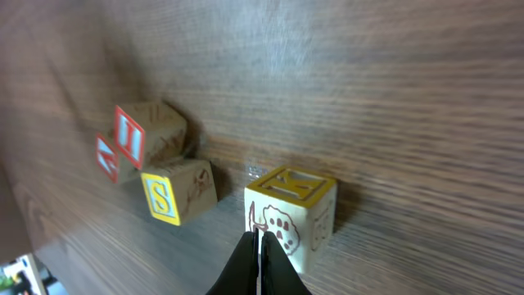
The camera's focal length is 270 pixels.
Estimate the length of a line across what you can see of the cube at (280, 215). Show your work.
Physical span ≈ 4.0 cm
Endpoints: (244, 206), (332, 228)
Apparent span = √((332 - 244)² + (228 - 206)²) = 91 px
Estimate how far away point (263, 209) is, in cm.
10.7
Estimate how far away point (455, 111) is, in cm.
8.5
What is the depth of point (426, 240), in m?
0.100
